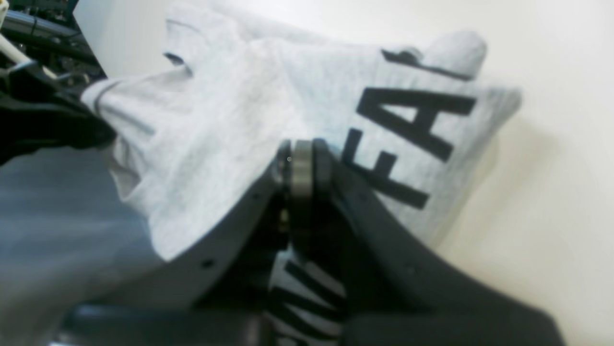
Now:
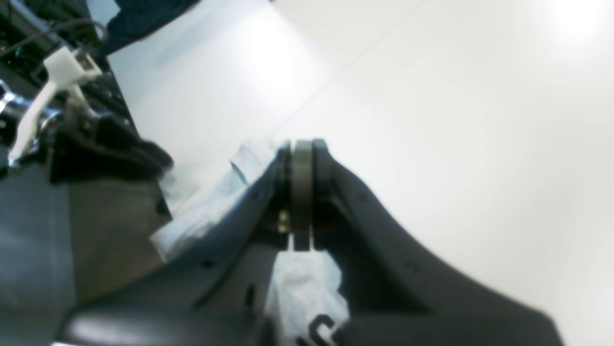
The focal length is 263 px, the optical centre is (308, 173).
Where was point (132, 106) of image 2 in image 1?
[99, 53]
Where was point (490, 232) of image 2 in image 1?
out of view
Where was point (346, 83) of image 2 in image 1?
out of view
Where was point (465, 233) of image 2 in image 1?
[596, 17]
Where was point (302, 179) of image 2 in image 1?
moved
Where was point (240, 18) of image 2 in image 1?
out of view
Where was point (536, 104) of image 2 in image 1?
out of view
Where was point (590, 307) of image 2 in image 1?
out of view
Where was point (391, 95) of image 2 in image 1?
out of view
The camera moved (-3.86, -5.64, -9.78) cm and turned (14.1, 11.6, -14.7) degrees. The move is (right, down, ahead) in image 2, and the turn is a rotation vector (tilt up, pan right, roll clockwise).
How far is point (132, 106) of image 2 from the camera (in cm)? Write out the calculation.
Same point in image 1: (99, 53)
Lens distortion: small
Corrected for the turn = (99, 53) rotated by (-14.1, -11.6, 14.7) degrees = (62, 52)
Disparity in x = 62 - 132 = -70 px
Pixels from centre = 62 - 308 = -246 px
Depth = (focal length * move right - pixels from centre * move ahead) / disparity = (263 * (-3.86) - (-246) * (-9.78)) / (-70) = (-1015.18 - 2405.88) / (-70) = -3421.06 / (-70) = 48.9 cm
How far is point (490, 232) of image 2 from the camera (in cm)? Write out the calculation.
Same point in image 1: out of view, so can't triangulate
Depth: about 21.9 cm
